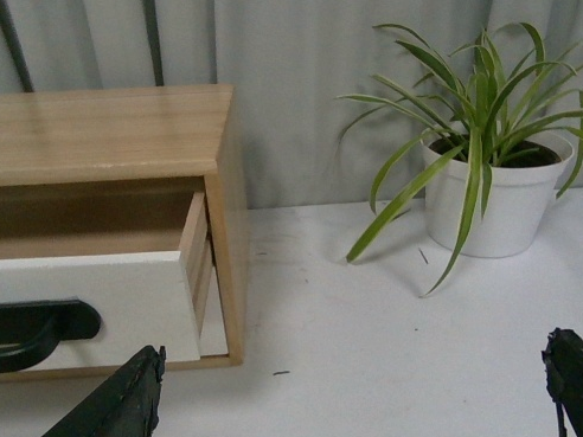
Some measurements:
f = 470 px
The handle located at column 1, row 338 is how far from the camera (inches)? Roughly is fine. It's roughly 10 inches from the lens.
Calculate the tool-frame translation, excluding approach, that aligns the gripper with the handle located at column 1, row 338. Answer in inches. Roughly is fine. The gripper should go 7 inches to the left and 4 inches down.
